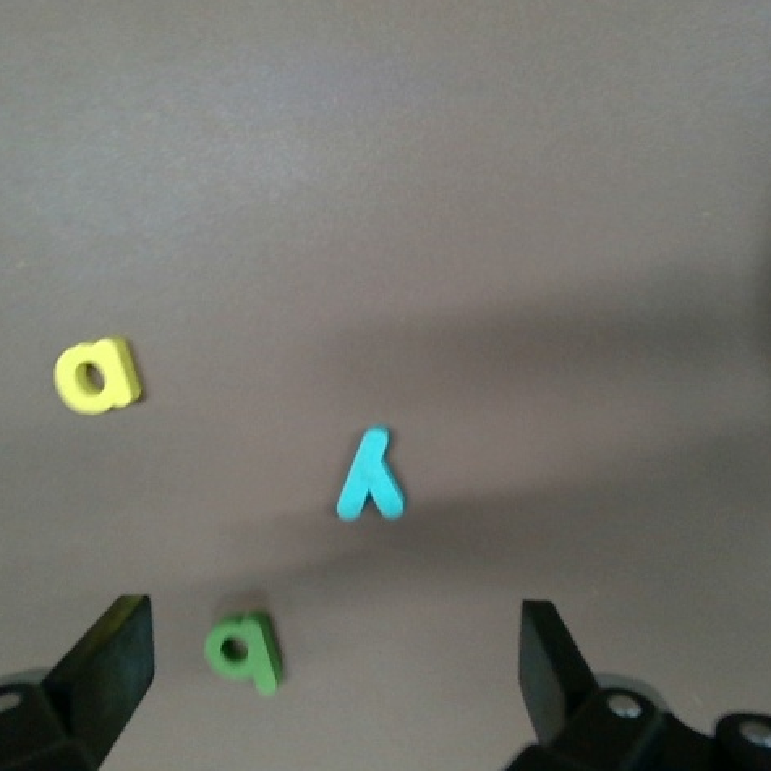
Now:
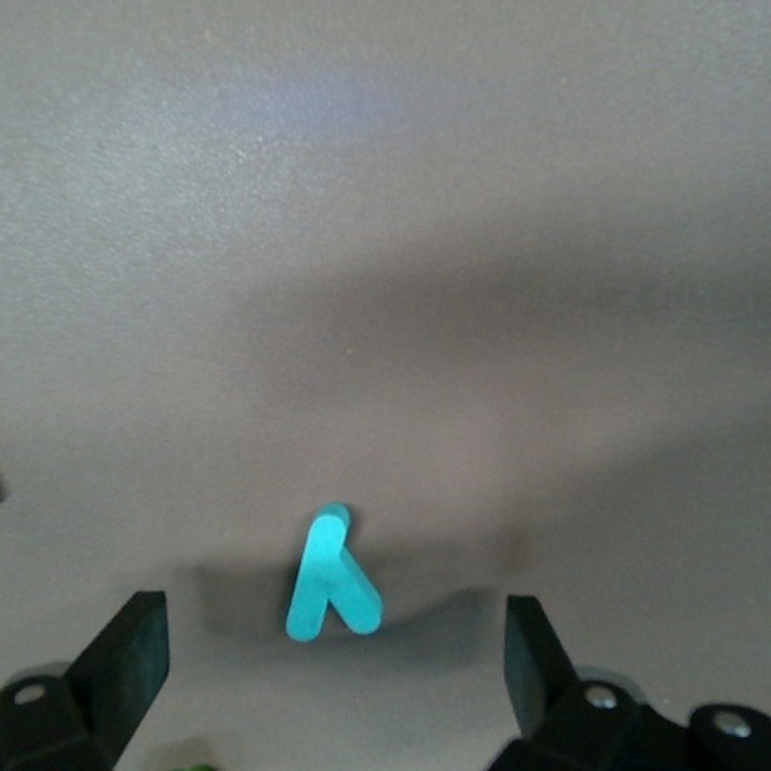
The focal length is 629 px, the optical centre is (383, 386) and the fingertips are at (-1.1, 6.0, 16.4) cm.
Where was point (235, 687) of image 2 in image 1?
[292, 551]
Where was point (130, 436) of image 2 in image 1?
[241, 367]
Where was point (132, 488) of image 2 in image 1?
[239, 401]
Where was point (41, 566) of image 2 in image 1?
[167, 450]
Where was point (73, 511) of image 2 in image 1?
[195, 413]
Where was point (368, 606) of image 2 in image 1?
[396, 499]
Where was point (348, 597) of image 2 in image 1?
[383, 491]
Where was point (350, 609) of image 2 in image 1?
[383, 500]
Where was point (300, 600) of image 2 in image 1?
[349, 488]
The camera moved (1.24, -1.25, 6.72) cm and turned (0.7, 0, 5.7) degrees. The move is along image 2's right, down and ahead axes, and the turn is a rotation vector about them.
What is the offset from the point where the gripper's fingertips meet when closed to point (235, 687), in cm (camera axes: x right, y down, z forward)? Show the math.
Match in image 1: (292, 551)
Lens distortion: small
With the camera's turn undone = (292, 551) rotated by (-0.7, 0, -5.7) degrees = (309, 567)
Disparity in y = 567 - 687 = -120 px
Pixels from centre = 567 - 386 = 181 px
Depth = (focal length * move down - pixels from centre * move ahead) / disparity = (629 * (-1.25) - 181 * 6.72) / (-120) = (-786.25 - 1216.32) / (-120) = -2002.57 / (-120) = 16.7 cm
Right of the camera = (x - centre x) * depth / focal length = (235 - 383) * 16.7 / 629 = -3.9 cm
Down from the camera = (y - centre y) * depth / focal length = (687 - 386) * 16.7 / 629 = 8.0 cm
Offset = (right, down, depth) - fingertips = (-3.9, 8.0, 16.7) - (-1.1, 6.0, 16.4) = (-2.8, 2.0, 0.3) cm
Between the fingers? no
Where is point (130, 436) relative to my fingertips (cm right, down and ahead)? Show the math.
Match in image 1: (241, 367)
Lens distortion: small
With the camera's turn undone = (241, 367) rotated by (-0.7, 0, -5.7) degrees = (240, 389)
Disparity in x = 240 - 130 = 110 px
Pixels from centre = 240 - 383 = -143 px
Depth = (focal length * move right - pixels from centre * move ahead) / disparity = (629 * 1.24 - (-143) * 6.72) / 110 = (779.96 - (-960.96)) / 110 = 1740.92 / 110 = 15.8 cm
Right of the camera = (x - centre x) * depth / focal length = (130 - 383) * 15.8 / 629 = -6.4 cm
Down from the camera = (y - centre y) * depth / focal length = (436 - 386) * 15.8 / 629 = 1.3 cm
Offset = (right, down, depth) - fingertips = (-6.4, 1.3, 15.8) - (-1.1, 6.0, 16.4) = (-5.3, -4.7, -0.6) cm
Between the fingers? no
